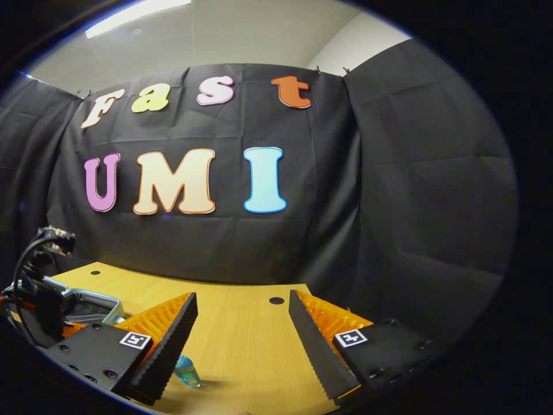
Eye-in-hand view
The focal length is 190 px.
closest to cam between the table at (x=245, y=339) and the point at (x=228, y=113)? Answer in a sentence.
Of the table at (x=245, y=339) and the point at (x=228, y=113), the camera is closer to the table at (x=245, y=339).

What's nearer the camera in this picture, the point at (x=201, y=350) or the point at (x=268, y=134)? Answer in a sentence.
Of the point at (x=201, y=350) and the point at (x=268, y=134), the lower depth value goes to the point at (x=201, y=350).

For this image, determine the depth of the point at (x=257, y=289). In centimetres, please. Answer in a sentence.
From the viewpoint of this photo, the point at (x=257, y=289) is 72.2 centimeters away.

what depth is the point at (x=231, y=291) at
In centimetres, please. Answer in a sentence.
In camera coordinates, the point at (x=231, y=291) has a depth of 66.9 centimeters.

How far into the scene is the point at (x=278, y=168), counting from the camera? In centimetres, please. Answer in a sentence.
The z-distance from the camera to the point at (x=278, y=168) is 78.4 centimeters.

